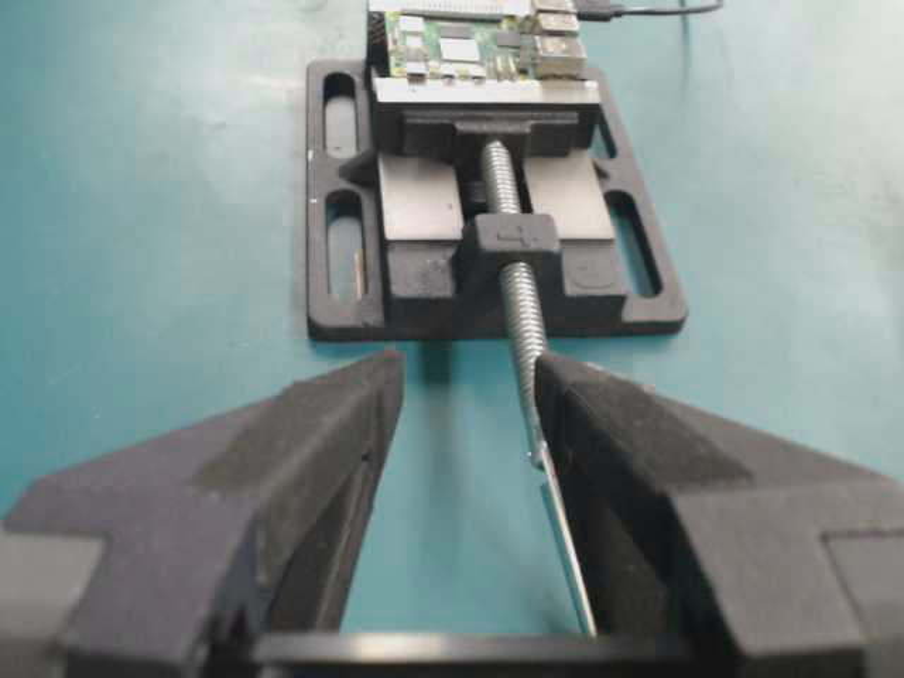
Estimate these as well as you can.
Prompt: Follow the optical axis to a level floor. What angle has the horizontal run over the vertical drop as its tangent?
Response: 40°

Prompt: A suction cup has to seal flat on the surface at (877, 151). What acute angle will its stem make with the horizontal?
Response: 90°

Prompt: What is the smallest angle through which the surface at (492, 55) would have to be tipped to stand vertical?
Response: 87°

